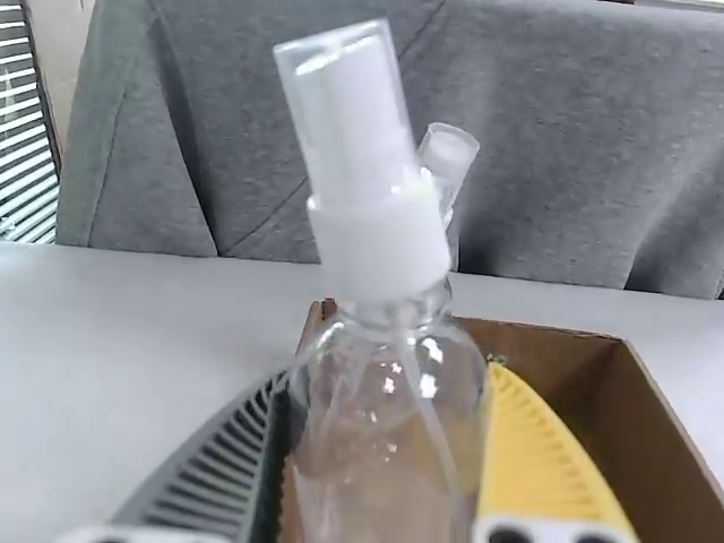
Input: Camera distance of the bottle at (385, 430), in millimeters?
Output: 94 mm
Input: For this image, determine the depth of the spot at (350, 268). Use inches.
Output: 3 in
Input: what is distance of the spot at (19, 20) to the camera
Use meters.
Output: 0.63 m
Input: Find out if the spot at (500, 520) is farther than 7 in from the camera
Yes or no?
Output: no
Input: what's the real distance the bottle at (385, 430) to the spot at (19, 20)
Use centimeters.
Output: 77 cm
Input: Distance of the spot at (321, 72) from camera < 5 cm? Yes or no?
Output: no
